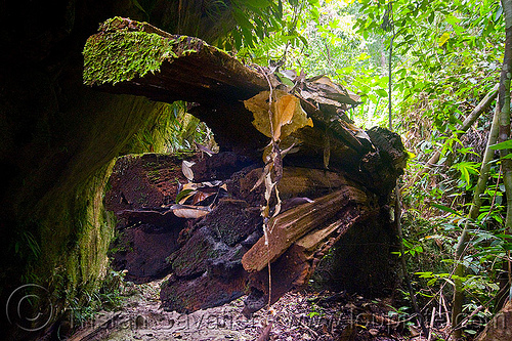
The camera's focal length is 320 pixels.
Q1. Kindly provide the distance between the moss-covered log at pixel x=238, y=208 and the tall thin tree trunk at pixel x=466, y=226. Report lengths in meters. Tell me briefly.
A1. Around 1.12m.

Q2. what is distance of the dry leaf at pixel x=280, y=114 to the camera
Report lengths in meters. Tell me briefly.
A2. 1.15m, roughly.

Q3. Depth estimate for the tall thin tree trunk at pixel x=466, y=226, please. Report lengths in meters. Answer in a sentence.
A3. The camera is 1.57m from the tall thin tree trunk at pixel x=466, y=226.

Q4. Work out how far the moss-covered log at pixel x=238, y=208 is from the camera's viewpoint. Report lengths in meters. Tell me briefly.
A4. Somewhere near 1.39m.

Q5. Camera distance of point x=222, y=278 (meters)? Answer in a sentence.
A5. I'd say 1.31m.

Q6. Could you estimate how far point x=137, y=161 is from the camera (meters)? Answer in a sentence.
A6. It's 1.61m away.

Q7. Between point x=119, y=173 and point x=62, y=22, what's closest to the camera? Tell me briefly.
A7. Looks like point x=62, y=22.

